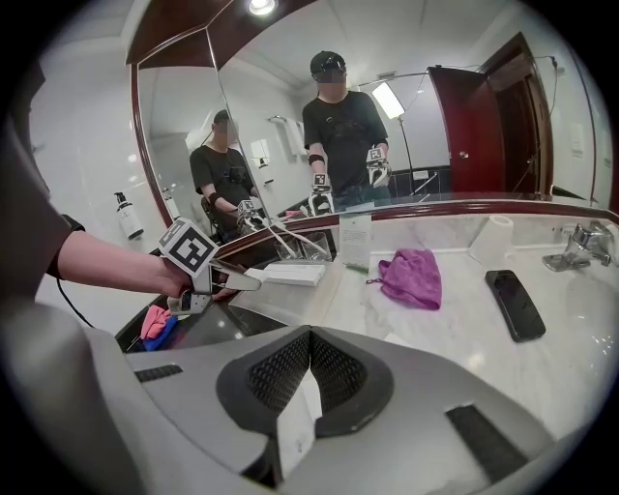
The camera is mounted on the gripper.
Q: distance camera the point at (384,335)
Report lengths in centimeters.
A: 21
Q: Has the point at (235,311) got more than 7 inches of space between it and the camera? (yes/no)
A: yes
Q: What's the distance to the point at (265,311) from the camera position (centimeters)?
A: 27
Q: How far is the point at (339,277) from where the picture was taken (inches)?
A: 13
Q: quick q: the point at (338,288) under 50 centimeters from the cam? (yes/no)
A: yes
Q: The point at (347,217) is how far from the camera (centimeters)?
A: 36
